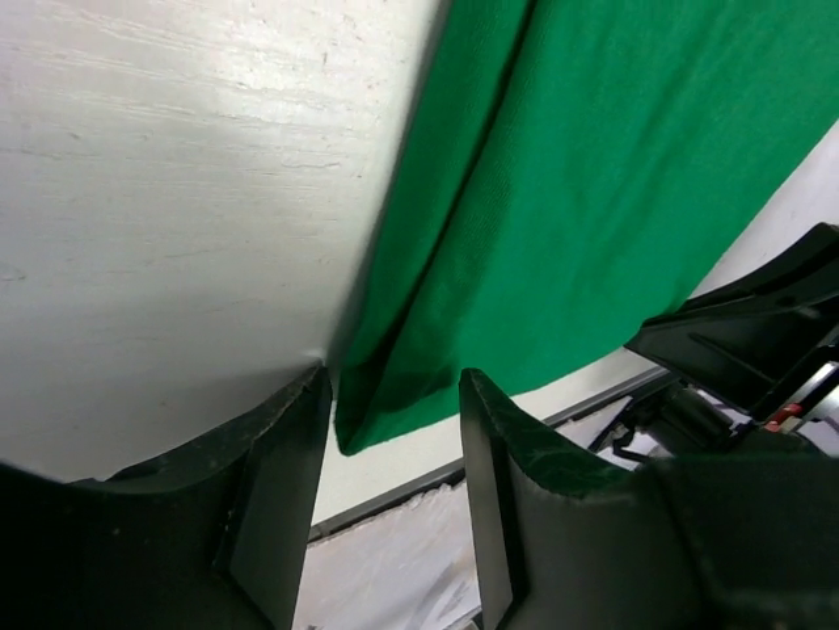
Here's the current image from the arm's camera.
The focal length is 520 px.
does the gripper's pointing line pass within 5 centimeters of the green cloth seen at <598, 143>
nope

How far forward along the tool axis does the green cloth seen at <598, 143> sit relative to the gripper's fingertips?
about 49 millimeters

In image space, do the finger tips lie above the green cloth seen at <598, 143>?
nope

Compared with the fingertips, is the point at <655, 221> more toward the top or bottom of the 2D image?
top

